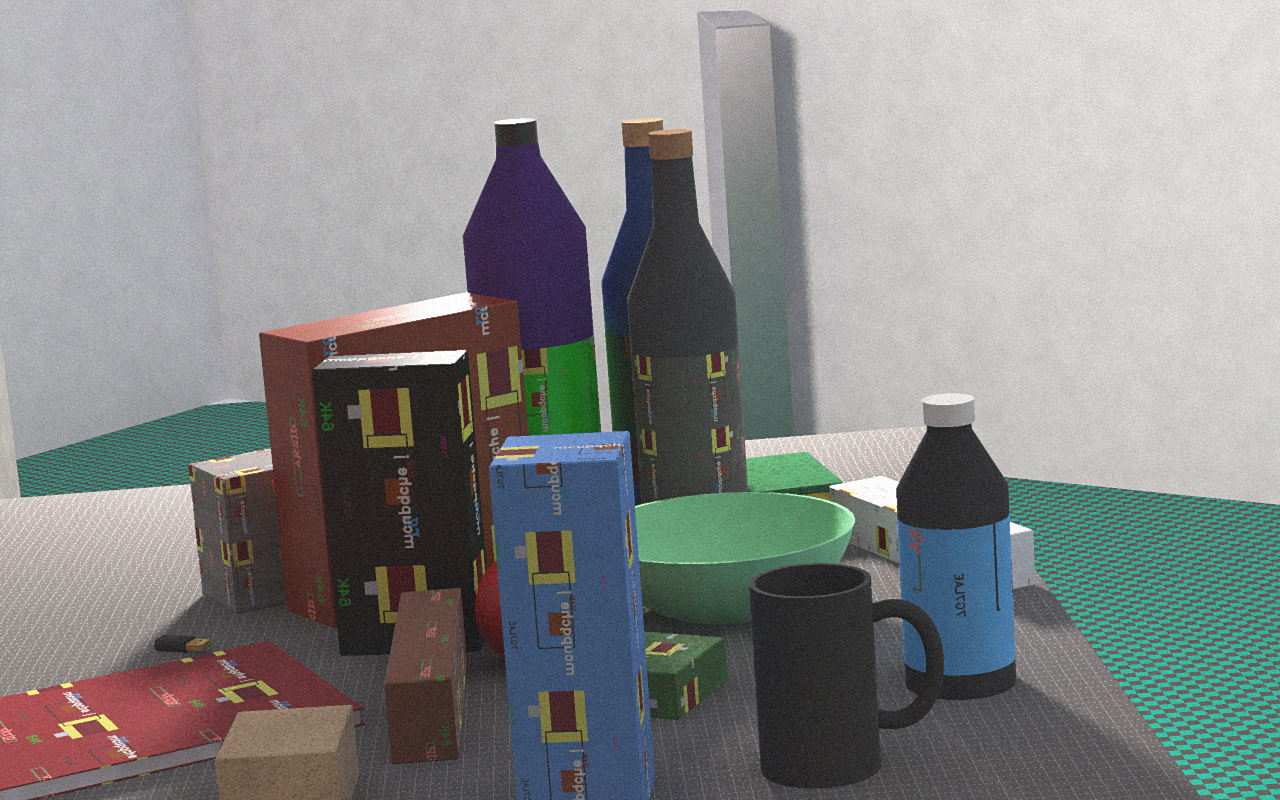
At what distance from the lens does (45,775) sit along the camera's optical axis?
1.438 meters

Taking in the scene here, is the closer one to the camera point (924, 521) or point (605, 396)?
point (924, 521)

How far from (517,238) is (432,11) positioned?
3.825 metres

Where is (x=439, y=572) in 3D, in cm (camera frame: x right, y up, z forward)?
(-12.7, -10.9, 163.2)

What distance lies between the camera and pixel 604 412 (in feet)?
17.969

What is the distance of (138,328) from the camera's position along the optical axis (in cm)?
592.9

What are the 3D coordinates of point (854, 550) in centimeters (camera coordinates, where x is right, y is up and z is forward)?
(15.1, -10.6, 181.1)

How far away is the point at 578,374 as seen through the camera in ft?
5.986

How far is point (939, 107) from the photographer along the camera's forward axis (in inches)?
190.07

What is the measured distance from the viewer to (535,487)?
1.301 metres

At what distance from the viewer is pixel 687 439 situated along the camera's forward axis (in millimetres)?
1777

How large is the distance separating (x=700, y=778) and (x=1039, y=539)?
3.148 metres

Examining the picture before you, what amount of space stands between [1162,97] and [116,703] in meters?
3.321

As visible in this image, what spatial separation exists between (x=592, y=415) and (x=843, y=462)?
0.302 meters

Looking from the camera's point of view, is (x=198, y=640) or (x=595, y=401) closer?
(x=198, y=640)

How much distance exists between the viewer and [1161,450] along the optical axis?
4699 millimetres

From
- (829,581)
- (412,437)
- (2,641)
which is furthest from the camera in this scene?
(2,641)
